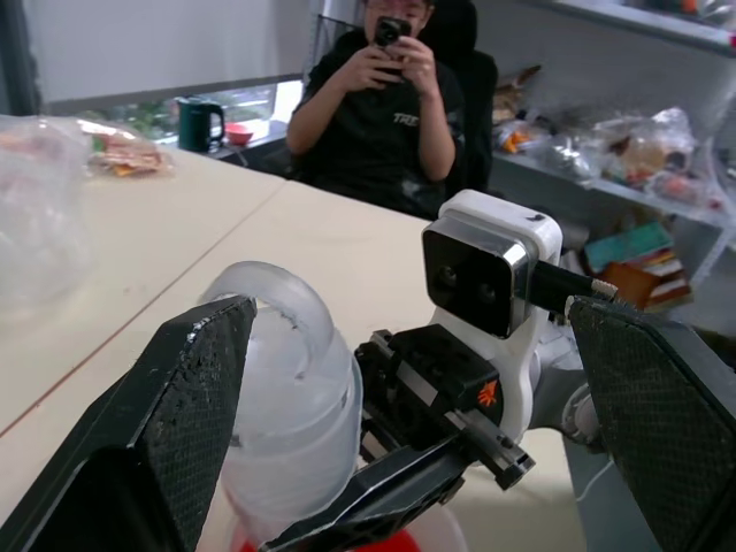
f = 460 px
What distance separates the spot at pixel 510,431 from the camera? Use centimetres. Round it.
Its depth is about 19 centimeters.

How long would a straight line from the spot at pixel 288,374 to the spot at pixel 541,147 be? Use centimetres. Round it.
roughly 153 centimeters

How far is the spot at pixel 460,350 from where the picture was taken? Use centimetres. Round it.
Looks like 18 centimeters.

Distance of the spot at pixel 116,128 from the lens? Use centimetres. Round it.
That's 66 centimeters.

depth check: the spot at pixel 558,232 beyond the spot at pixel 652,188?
No.

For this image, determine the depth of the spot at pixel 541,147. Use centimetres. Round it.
Looks like 146 centimeters.

